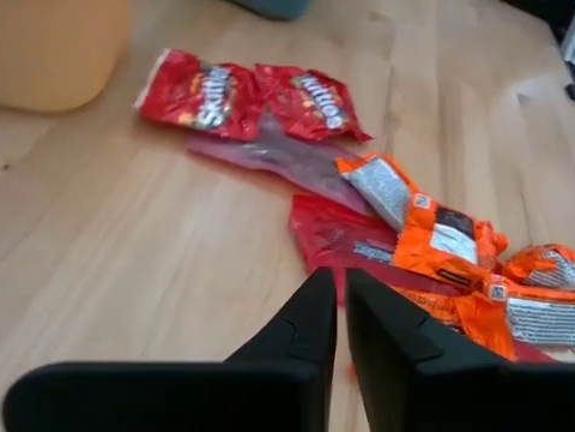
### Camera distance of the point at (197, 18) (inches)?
Somewhere near 12 inches.

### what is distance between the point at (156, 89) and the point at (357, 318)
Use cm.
~20 centimeters

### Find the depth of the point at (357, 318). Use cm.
Estimated at 8 centimeters.

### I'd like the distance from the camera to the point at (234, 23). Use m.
The camera is 0.32 meters from the point at (234, 23).

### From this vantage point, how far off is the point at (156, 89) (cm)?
Maybe 24 centimeters.

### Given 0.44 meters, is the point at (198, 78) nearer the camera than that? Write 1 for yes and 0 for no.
1

